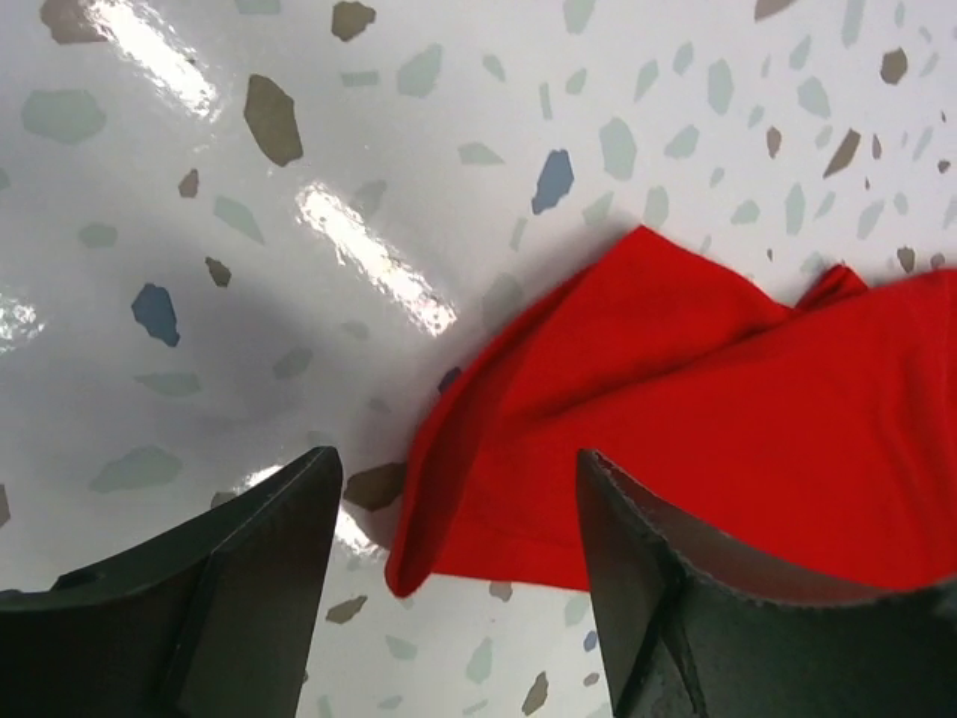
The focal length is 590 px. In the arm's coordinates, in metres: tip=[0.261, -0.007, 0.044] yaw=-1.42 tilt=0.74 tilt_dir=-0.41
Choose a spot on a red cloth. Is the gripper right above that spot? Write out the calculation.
Red cloth: at (793, 427)
Where the gripper would land: (407, 417)
Error right in the image ≈ 0.172 m
Error up in the image ≈ -0.026 m
Image right, in the arm's axes = (cos(yaw), sin(yaw)) = (cos(-1.42), sin(-1.42)) = (0.150, -0.989)
Image up, in the arm's axes = (-sin(yaw), cos(yaw)) = (0.989, 0.150)
Move = error right × image right + error up × image up = 0.172 × (0.150, -0.989) + (-0.026) × (0.989, 0.150) = (0.000, -0.174) m
Goal = tip + move = (0.261, -0.007) + (0.000, -0.174) = (0.261, -0.181) m
Distance to move = √(0.000² + (-0.174)²) = 0.174 m
Lined up (within 0.02 m)? 0.174 ≥ 0.02, so no
